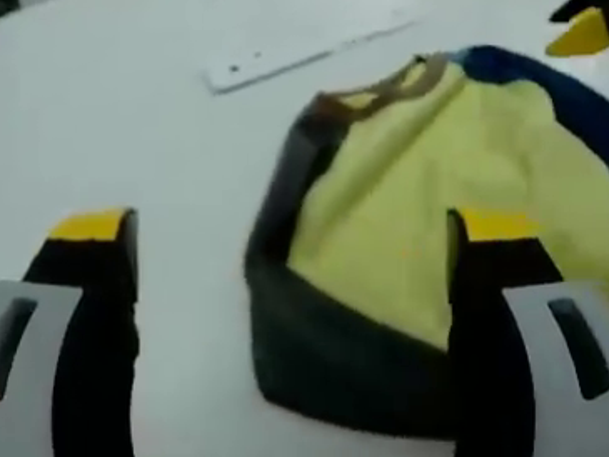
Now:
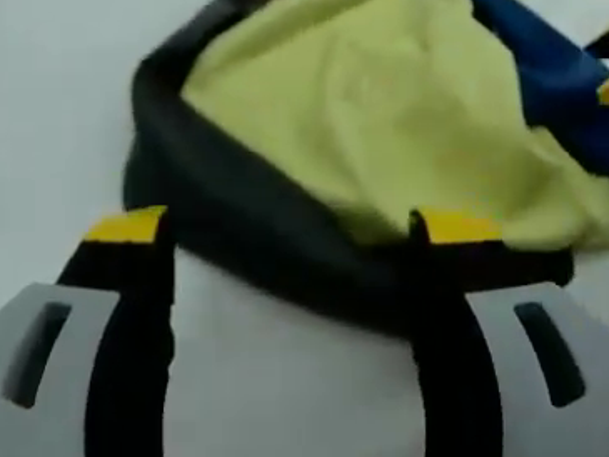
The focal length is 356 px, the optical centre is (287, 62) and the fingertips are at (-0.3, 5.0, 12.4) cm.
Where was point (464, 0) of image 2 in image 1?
[543, 98]
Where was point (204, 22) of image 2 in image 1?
[296, 171]
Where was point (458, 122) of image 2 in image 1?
[570, 258]
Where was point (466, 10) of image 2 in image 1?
[548, 112]
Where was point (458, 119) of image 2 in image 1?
[569, 254]
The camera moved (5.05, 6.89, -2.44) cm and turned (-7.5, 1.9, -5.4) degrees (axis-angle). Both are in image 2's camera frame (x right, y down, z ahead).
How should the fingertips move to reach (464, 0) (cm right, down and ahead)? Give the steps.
Same point in image 1: (543, 98)
Lens distortion: too large to triangulate
Depth ≈ 26.3 cm
Right of the camera ≈ 14.5 cm
Down from the camera ≈ -5.1 cm
Offset = (right, down, depth) - fingertips = (14.5, -5.1, 26.3) - (-0.3, 5.0, 12.4) = (14.8, -10.1, 13.9) cm
Would closing now pinch that exact spot? no
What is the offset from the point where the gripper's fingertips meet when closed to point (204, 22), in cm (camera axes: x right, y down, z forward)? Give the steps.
Same point in image 1: (296, 171)
Lens distortion: small
Without the rotation = (296, 171) rotated by (7.5, -1.9, 5.4) degrees = (276, 122)
Shift in y = 122 - 22 = 100 px
Pixels from centre = 122 - 62 = 60 px
Depth = (focal length × move down - pixels from centre × move ahead) / shift = (356 × 6.89 - 60 × (-2.44)) / 100 = (2452.84 - (-146.4)) / 100 = 2599.24 / 100 = 26.0 cm
Right of the camera ≈ -6.2 cm
Down from the camera ≈ -3.0 cm
Offset = (right, down, depth) - fingertips = (-6.2, -3.0, 26.0) - (-0.3, 5.0, 12.4) = (-5.9, -8.0, 13.6) cm
Would closing now pinch that exact spot? no
